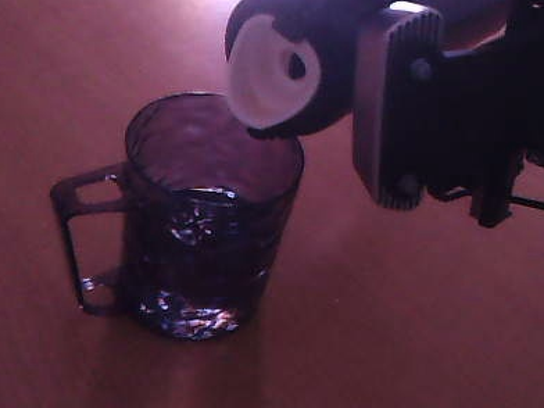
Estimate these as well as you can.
80 centimetres — is the surface at (468, 307) closer than that to the camera? Answer yes or no.
yes
What distance is the surface at (50, 2) from the camera at?
48.4 centimetres
Is the distance from the camera to the surface at (68, 64) greater than the distance to the surface at (476, 297)? Answer yes or no.
yes
